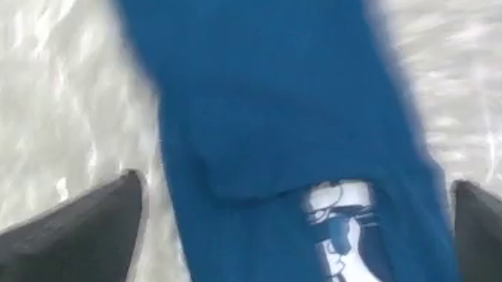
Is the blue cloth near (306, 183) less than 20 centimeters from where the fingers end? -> nope
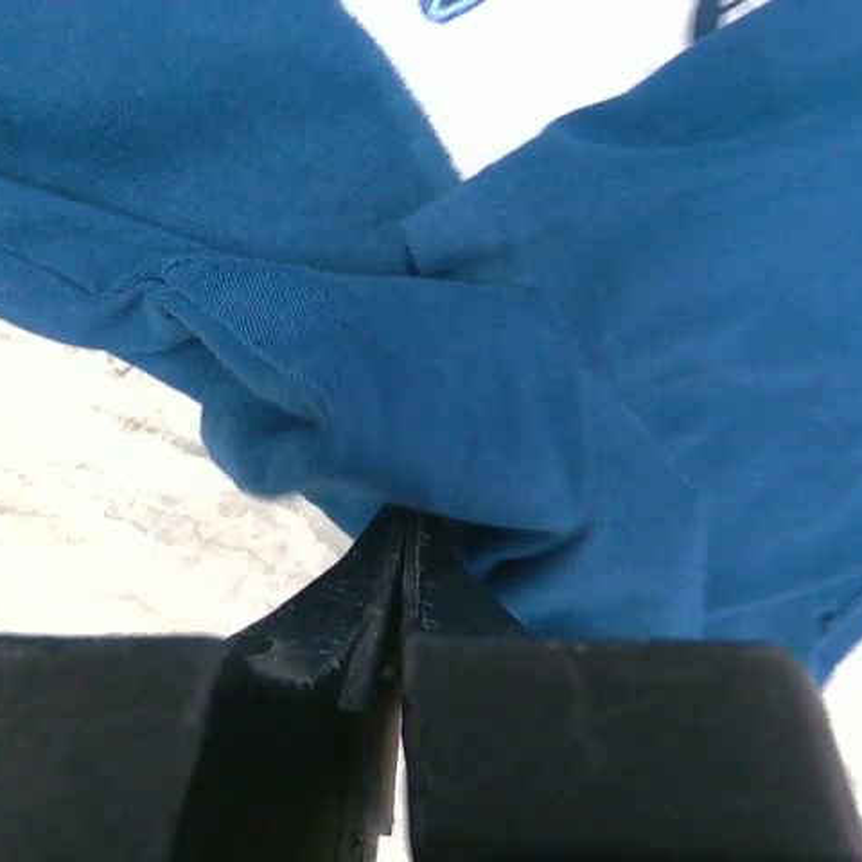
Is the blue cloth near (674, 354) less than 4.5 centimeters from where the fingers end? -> nope
